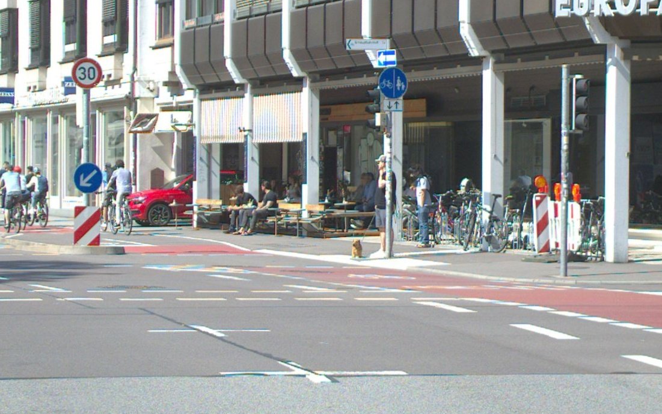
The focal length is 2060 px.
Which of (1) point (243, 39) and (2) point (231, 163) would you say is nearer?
(1) point (243, 39)

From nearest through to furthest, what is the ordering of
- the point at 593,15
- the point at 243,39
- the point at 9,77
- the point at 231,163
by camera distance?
the point at 593,15, the point at 243,39, the point at 231,163, the point at 9,77

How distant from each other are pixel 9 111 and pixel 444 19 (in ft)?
124

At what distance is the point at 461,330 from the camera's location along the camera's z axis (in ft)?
65.0

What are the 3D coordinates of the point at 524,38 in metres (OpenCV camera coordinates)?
(3.59, -3.11, 38.35)

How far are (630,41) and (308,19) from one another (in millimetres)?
14066

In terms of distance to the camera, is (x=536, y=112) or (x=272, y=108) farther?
(x=272, y=108)

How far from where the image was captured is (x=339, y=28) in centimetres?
4576

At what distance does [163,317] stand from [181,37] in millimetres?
37558

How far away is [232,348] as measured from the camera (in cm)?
1748

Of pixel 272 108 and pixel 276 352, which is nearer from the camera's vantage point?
pixel 276 352

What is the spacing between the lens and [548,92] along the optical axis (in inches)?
1722

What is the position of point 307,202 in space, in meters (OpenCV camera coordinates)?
(-0.56, -0.11, 48.94)

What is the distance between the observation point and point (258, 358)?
16824 mm

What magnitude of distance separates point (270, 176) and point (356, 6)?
8.19m

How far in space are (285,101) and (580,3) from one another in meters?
16.7

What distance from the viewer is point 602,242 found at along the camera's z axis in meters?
38.4

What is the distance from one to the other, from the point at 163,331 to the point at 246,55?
108ft

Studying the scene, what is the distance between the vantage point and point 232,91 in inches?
2133

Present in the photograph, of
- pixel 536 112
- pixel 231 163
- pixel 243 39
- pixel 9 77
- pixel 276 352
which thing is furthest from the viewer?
pixel 9 77

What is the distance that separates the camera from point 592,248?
118 ft

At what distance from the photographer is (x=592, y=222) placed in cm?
3528

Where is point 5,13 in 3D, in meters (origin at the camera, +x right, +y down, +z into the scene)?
(-12.21, -7.20, 77.25)
